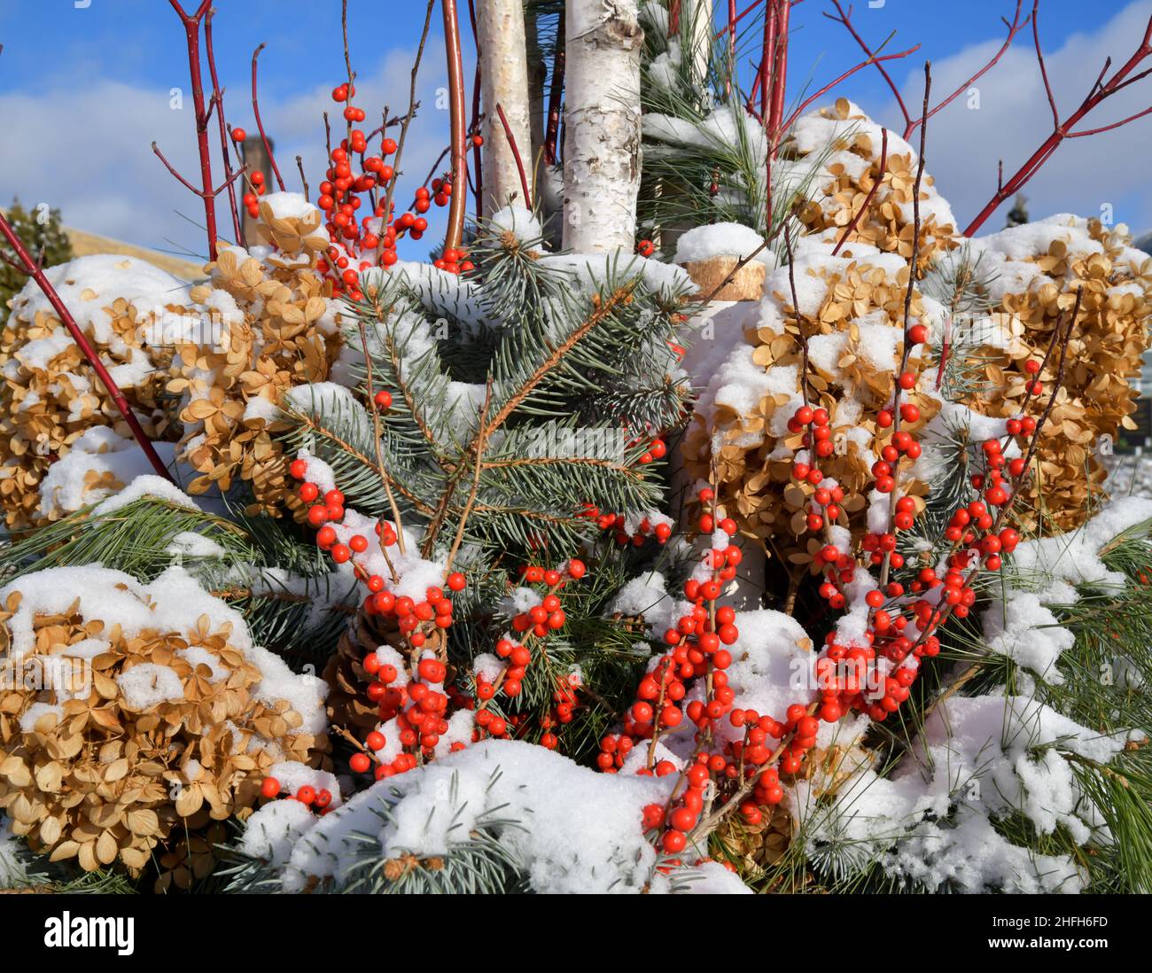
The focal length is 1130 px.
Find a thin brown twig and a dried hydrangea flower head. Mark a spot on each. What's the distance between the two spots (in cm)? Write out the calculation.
Thin brown twig: at (906, 310), depth ≈ 54.3 cm
Dried hydrangea flower head: at (256, 354), depth ≈ 58.1 cm
Gap across the image ≈ 32.4 cm
Depth gap = 58.1 - 54.3 = 3.8 cm
Total distance = sqrt(gap across the image^2 + depth gap^2) = sqrt(32.4^2 + 3.8^2) = 32.6 cm
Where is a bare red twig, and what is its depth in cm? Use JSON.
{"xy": [222, 122], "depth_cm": 74.2}
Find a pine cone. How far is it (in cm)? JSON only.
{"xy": [355, 673], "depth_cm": 52.7}
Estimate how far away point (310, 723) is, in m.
0.54
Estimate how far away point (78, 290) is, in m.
0.71
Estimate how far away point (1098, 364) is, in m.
0.66
